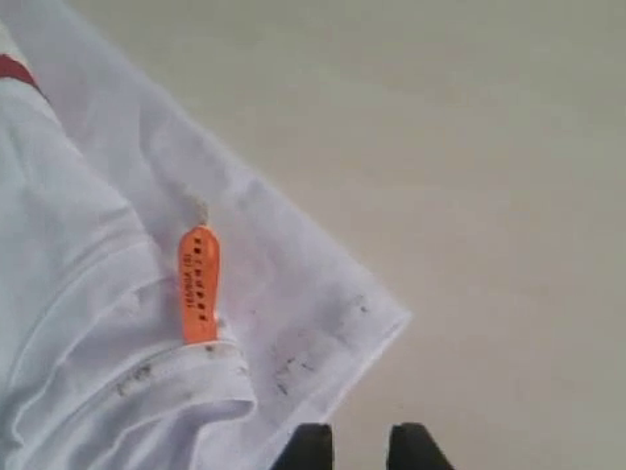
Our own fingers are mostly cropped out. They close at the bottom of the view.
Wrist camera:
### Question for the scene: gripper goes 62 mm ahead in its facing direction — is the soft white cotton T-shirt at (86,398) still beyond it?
yes

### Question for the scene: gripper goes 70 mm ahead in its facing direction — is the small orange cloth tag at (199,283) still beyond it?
yes

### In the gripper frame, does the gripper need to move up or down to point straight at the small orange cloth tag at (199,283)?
You'd move down.

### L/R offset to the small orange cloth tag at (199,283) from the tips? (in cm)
6.9 cm left, more or less.

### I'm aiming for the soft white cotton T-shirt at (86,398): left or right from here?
Left, that's it.

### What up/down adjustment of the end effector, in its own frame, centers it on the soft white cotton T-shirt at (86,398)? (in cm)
Move 6.5 cm down.

